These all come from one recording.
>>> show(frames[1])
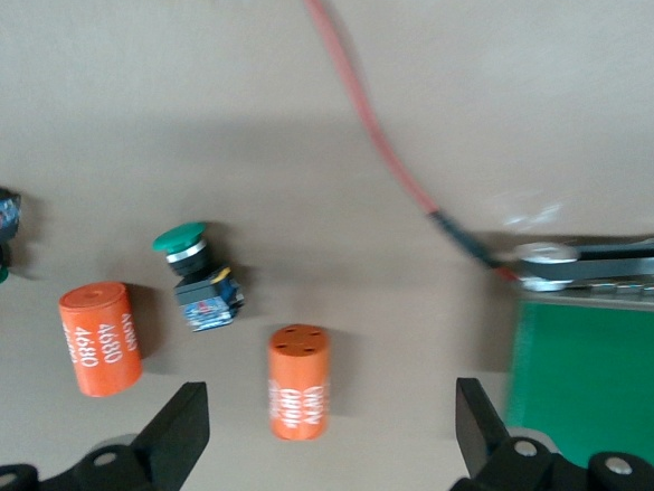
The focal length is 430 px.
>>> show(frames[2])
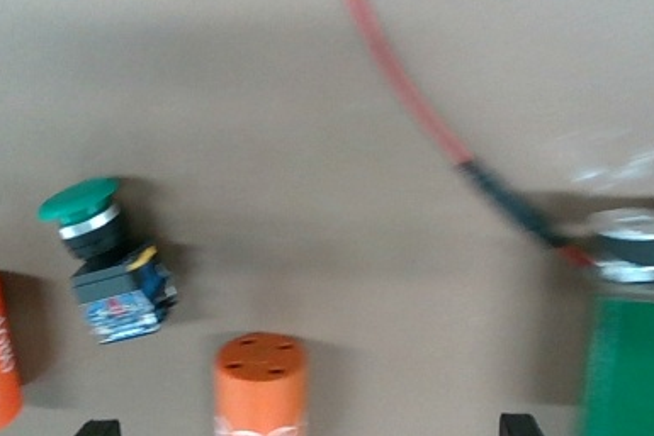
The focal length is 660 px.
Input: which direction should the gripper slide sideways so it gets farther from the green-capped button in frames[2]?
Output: right
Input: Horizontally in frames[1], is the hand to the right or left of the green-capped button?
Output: right
